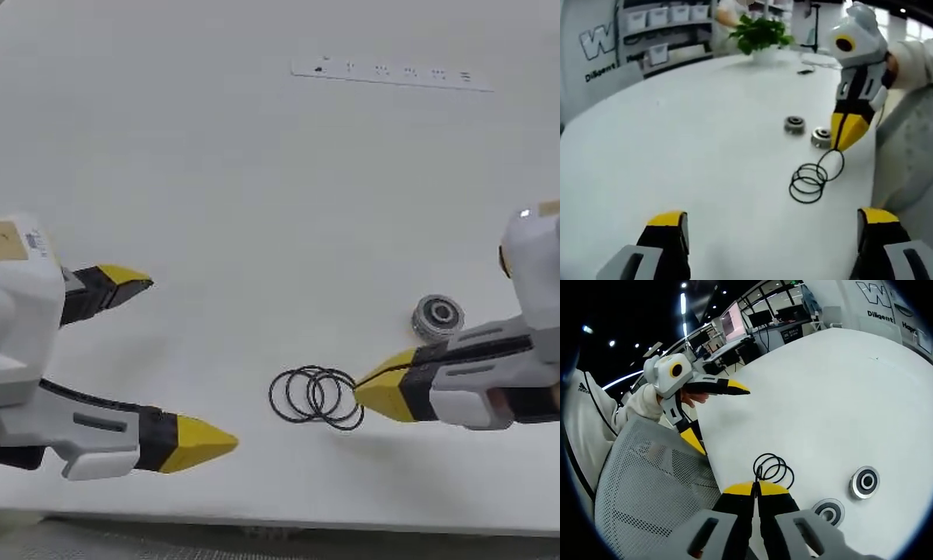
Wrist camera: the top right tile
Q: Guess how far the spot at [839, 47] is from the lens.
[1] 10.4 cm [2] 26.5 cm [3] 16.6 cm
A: 3
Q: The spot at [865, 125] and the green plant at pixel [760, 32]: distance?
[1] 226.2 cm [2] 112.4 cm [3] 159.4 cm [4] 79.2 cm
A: 4
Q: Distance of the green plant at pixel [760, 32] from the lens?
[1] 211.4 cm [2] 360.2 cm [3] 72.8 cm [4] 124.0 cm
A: 3
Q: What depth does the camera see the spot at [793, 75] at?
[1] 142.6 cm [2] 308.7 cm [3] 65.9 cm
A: 3
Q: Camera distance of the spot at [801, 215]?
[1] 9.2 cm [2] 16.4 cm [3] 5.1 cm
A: 2
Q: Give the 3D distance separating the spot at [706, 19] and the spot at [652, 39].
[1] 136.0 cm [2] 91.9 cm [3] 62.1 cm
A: 2
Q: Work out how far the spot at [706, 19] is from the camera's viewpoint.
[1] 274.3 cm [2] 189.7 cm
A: 2
